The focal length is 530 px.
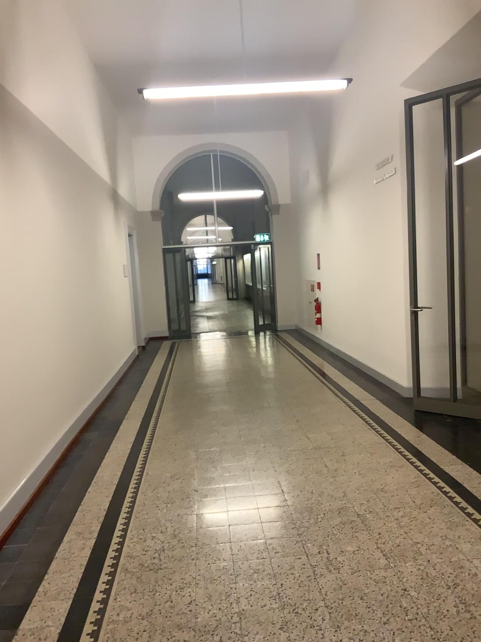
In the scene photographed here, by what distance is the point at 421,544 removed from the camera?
2.90 metres

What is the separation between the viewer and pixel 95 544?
311cm

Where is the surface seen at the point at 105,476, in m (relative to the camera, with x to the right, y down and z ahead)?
(-1.04, 1.25, 4.12)

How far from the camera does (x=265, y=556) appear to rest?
288 cm

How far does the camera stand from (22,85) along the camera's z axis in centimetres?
441

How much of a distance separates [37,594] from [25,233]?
2.56m

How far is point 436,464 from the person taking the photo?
3.98 meters

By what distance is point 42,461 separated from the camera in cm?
403

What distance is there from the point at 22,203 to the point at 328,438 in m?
3.18

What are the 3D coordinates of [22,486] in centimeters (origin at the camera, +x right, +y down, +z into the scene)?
(-138, 110, 341)

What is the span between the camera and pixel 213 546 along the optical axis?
301 cm

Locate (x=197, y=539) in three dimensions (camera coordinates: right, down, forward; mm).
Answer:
(-241, 1306, 3104)

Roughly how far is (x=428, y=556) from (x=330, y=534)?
54cm

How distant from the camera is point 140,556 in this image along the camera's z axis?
2947mm

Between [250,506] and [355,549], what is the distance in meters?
0.81

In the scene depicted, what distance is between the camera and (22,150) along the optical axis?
408 centimetres
